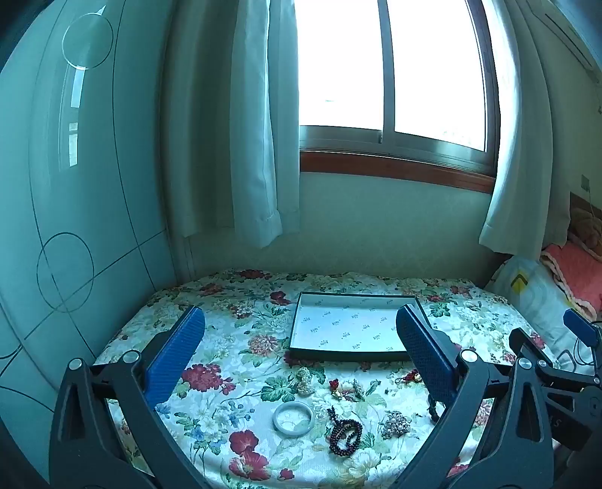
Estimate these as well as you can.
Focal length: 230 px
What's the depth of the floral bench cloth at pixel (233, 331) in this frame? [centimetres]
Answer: 51.0
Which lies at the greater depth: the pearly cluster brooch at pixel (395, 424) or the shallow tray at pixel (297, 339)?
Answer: shallow tray
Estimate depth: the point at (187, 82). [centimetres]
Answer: 51.3
